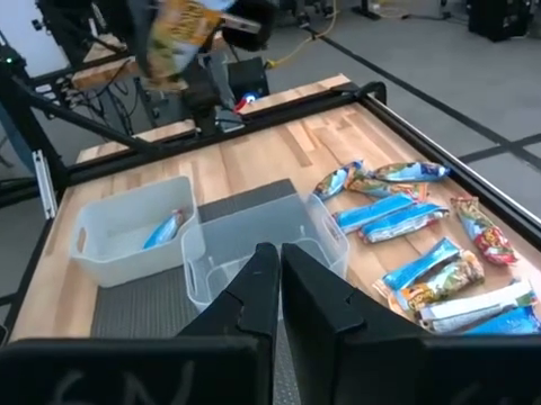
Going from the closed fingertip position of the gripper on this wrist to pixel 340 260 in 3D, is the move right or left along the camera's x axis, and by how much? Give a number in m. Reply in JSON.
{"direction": "right", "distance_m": 0.077}

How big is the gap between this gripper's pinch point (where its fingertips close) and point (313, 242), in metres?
0.448

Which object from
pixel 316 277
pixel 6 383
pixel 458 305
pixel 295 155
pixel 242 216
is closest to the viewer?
pixel 6 383

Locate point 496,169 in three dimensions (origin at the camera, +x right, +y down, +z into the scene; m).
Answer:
(1.154, -0.171, 1.928)

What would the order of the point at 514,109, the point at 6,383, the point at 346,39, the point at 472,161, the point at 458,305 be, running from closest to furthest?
the point at 6,383, the point at 458,305, the point at 472,161, the point at 514,109, the point at 346,39

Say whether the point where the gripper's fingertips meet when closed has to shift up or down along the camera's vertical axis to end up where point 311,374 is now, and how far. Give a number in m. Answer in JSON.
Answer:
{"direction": "down", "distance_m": 0.018}

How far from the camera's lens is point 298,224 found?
1.809 feet

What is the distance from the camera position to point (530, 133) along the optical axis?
2121 mm

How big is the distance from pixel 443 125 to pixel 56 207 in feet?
7.445

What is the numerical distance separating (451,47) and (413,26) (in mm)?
862

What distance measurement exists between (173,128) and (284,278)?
94.1cm

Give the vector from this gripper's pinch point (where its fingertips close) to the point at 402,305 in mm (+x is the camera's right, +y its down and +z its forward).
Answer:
(146, 100, 316)

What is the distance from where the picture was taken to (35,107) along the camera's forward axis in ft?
2.352

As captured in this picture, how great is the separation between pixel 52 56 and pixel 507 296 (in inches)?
88.39

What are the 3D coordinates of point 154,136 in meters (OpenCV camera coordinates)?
(-0.307, -0.175, 0.954)

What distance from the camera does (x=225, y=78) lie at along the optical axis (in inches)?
84.67

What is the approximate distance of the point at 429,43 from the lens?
11.510 feet

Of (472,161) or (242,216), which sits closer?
(242,216)

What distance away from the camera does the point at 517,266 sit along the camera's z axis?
462 mm

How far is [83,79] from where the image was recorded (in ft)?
5.421

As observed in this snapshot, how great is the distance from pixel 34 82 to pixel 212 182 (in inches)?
59.49

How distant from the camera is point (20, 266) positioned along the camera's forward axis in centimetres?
199.3

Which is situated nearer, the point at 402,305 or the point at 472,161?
the point at 402,305

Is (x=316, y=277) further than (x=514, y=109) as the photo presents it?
No

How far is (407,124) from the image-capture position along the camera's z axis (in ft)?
2.461

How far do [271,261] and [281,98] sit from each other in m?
0.934

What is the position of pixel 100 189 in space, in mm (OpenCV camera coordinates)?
(-380, -29, 800)
